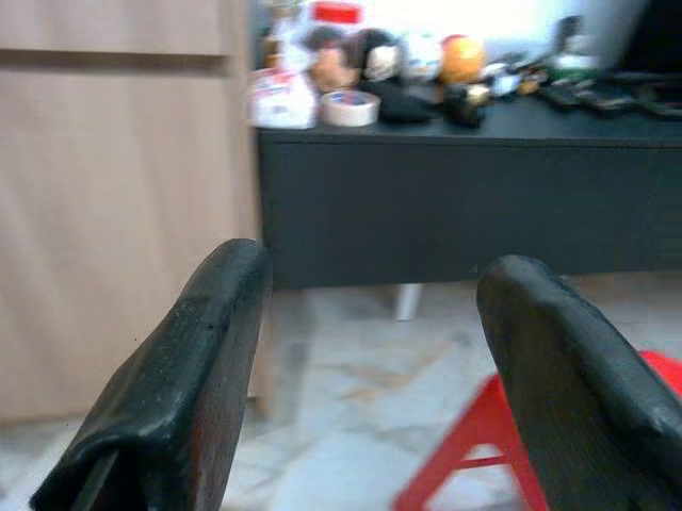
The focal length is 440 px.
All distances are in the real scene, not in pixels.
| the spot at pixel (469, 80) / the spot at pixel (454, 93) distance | 21.1 centimeters |
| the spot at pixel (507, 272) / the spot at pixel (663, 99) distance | 116.5 centimeters |
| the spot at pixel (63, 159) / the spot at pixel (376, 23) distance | 75.3 centimeters |
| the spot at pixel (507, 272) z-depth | 9.4 centimeters |
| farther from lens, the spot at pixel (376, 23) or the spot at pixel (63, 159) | The spot at pixel (376, 23) |
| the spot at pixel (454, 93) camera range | 80.8 centimeters |
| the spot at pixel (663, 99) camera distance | 97.7 centimeters |
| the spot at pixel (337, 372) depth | 99.5 centimeters |
